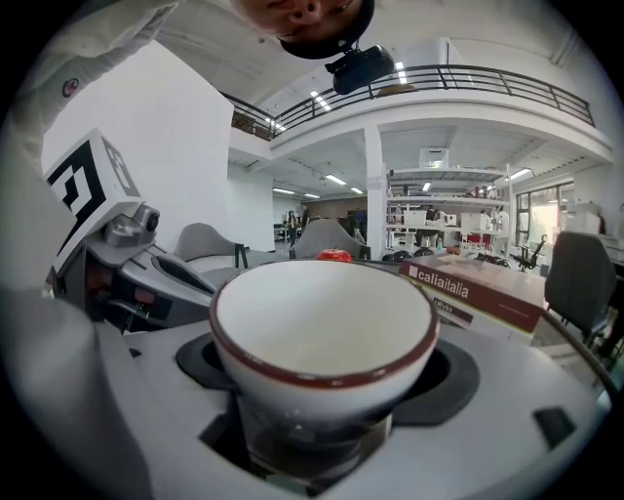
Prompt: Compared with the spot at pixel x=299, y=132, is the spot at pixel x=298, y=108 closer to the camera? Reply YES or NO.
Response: NO

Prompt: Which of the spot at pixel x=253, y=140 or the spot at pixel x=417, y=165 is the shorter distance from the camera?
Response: The spot at pixel x=253, y=140

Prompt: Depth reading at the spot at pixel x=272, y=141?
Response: About 3.03 m

